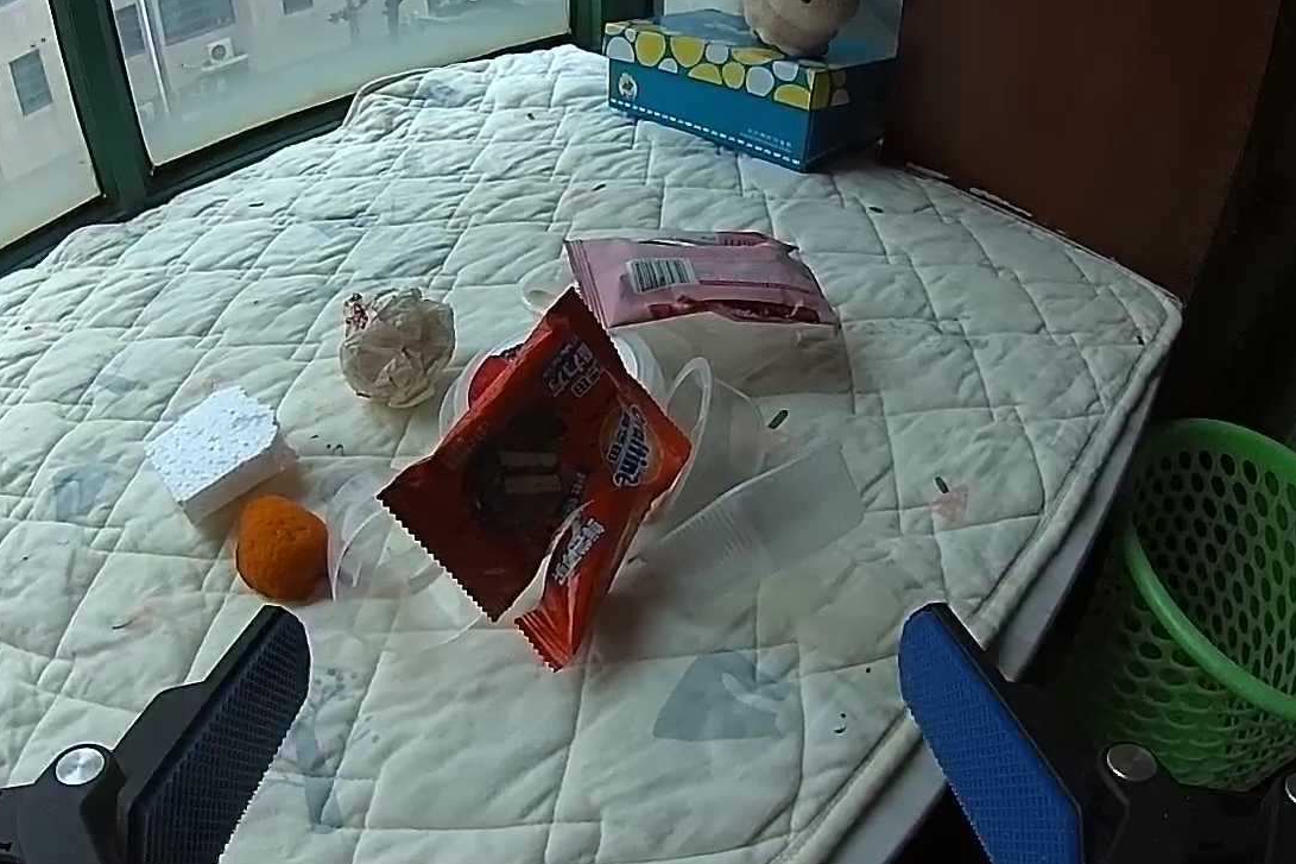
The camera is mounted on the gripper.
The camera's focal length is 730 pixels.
[request] If you cut the photo in half but wanted to keep the crumpled paper ball at (399, 348), which half would you keep, left or right?
A. right
B. left
[reply] B. left
[request] If a tool must reach the pink wrapper at (702, 283) from the side not facing the crumpled paper ball at (399, 348), is that right or left, from the camera's view?
A. left
B. right
[reply] B. right
[request] If a tool sweeps the pink wrapper at (702, 283) leftward in the camera image, does the pink wrapper at (702, 283) get closer to the white foam block at (217, 449)?
A. no
B. yes
[reply] B. yes
